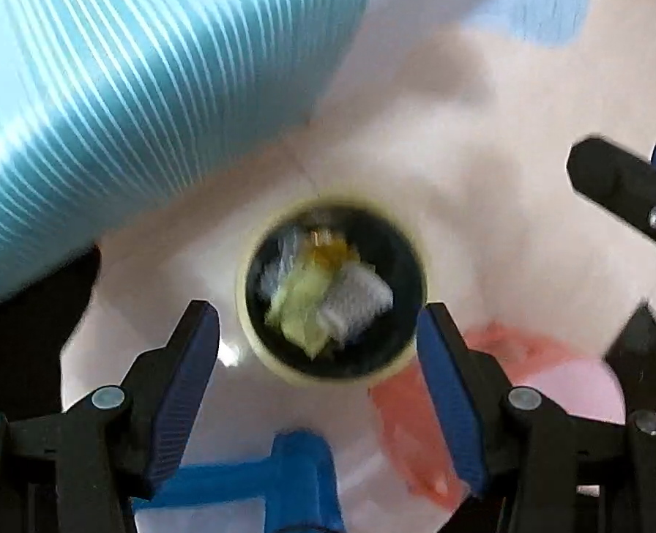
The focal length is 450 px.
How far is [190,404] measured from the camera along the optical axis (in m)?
0.10

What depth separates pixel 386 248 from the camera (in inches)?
26.34

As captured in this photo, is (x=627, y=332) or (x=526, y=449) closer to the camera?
(x=526, y=449)

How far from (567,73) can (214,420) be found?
115.7 centimetres

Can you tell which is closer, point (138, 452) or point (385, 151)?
point (138, 452)

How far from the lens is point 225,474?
2.007ft

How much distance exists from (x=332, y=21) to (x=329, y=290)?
513 millimetres

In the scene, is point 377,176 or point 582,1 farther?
point 377,176

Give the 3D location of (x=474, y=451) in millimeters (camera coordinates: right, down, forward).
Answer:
(27, 35, 77)

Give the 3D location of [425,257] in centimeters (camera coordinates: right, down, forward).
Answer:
(12.7, -1.0, 58.1)

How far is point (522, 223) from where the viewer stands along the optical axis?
90.9 cm

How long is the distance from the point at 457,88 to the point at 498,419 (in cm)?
98.5

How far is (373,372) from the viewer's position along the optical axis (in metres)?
0.56

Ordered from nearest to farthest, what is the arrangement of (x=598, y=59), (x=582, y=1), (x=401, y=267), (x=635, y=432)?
1. (x=635, y=432)
2. (x=582, y=1)
3. (x=401, y=267)
4. (x=598, y=59)

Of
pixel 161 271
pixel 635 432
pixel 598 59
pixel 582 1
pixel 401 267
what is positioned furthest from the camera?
pixel 598 59

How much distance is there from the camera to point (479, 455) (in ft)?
0.24

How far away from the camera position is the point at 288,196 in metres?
0.86

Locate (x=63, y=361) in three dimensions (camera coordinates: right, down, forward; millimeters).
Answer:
(-505, 202, 761)

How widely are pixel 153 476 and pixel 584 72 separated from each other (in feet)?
4.28

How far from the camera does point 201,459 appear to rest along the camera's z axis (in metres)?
0.77

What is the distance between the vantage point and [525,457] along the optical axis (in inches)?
2.66

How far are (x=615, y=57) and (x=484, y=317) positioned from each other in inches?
35.31
